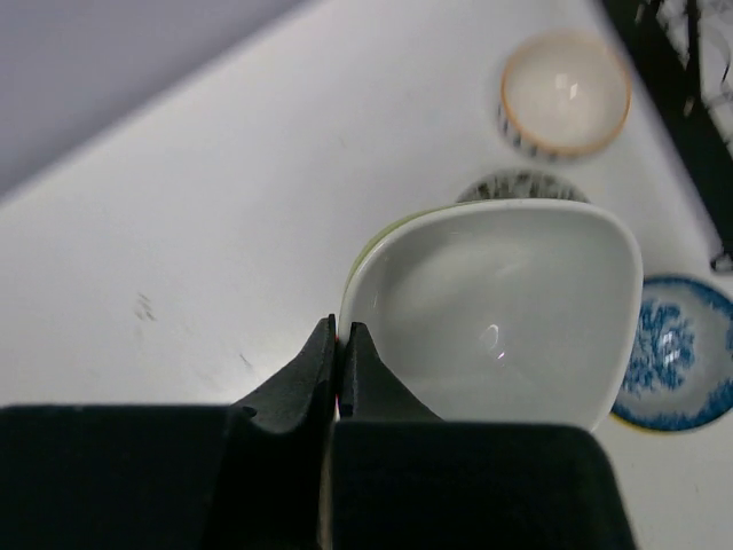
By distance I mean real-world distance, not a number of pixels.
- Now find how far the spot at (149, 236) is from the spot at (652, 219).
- 47.6 centimeters.
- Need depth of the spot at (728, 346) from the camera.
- 33.8 centimeters.
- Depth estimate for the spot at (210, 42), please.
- 45.4 centimeters.
